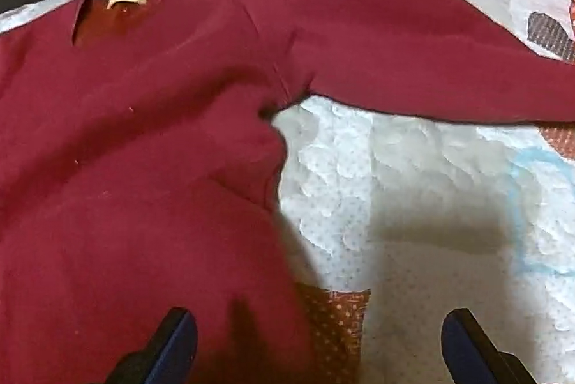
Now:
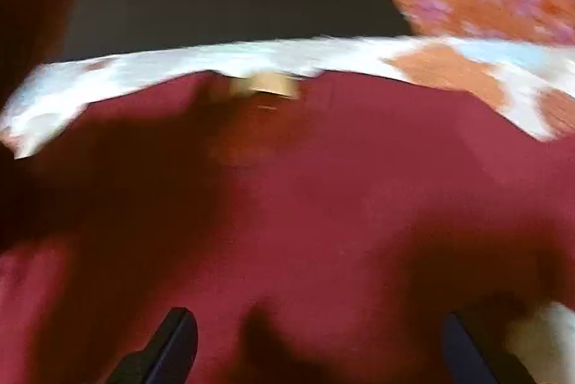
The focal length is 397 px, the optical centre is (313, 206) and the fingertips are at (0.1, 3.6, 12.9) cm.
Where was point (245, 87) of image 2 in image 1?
[110, 1]
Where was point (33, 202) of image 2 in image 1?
out of view
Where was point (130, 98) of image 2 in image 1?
[32, 24]
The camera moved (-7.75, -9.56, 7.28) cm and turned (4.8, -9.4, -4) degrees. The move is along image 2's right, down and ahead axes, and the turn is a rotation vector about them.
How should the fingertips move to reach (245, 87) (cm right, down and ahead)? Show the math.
Match in image 1: (110, 1)
Lens distortion: too large to triangulate
Depth by eye ≈ 28.9 cm
Right of the camera ≈ -5.2 cm
Down from the camera ≈ -9.1 cm
From the fingertips = (right, down, depth) - fingertips = (-5.2, -9.1, 28.9) - (0.1, 3.6, 12.9) = (-5.3, -12.7, 16.0) cm
Between the fingers? no
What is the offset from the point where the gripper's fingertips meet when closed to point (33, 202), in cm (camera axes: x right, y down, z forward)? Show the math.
Match in image 1: out of view, so can't triangulate
Depth by eye ≈ 25.6 cm
Right of the camera ≈ -22.1 cm
Down from the camera ≈ -0.4 cm
From the fingertips = (right, down, depth) - fingertips = (-22.1, -0.4, 25.6) - (0.1, 3.6, 12.9) = (-22.2, -4.0, 12.7) cm
Between the fingers? no
